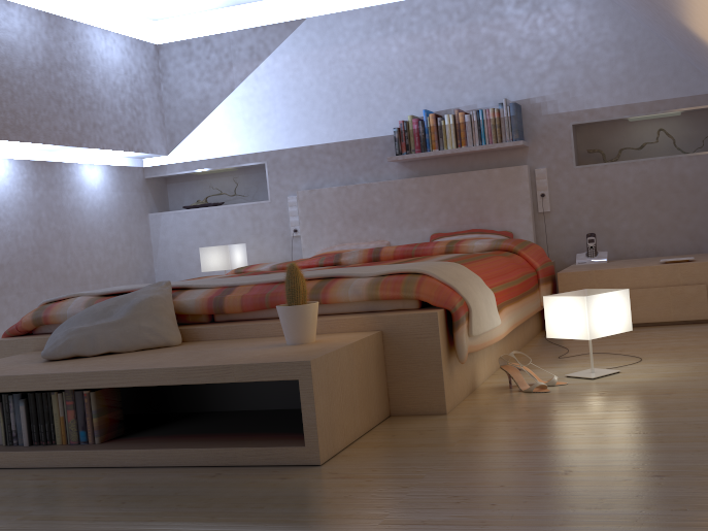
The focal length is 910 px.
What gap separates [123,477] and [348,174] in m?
3.98

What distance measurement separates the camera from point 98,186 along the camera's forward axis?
6472 millimetres

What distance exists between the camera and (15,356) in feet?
11.8

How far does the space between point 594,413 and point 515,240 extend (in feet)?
7.37

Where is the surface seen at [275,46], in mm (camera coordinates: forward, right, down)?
(6577, -560, -1568)

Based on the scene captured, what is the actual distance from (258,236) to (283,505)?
4.55 m

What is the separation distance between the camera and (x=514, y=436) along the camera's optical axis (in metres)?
2.74

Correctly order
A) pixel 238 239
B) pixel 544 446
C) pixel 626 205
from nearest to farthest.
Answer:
1. pixel 544 446
2. pixel 626 205
3. pixel 238 239

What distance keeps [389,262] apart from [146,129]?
2920 millimetres

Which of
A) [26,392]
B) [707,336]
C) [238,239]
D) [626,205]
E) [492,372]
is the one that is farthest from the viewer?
[238,239]

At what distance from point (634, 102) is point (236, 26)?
113 inches

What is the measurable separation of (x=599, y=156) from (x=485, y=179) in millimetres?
819

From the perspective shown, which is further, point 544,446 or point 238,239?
point 238,239

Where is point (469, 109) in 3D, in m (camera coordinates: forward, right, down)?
(6.12, 0.78, -1.05)

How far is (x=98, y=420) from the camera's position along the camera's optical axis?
9.81 ft

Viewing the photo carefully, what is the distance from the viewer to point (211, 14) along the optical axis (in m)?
6.74

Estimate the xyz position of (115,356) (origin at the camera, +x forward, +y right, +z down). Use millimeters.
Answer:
(3248, -836, 319)

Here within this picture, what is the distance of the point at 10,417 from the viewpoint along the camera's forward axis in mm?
3101

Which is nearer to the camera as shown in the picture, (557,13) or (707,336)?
(707,336)

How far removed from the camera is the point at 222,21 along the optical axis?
6.71 m

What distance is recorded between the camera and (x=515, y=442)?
266 cm

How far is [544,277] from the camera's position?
16.3ft

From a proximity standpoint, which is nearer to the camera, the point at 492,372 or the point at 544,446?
the point at 544,446
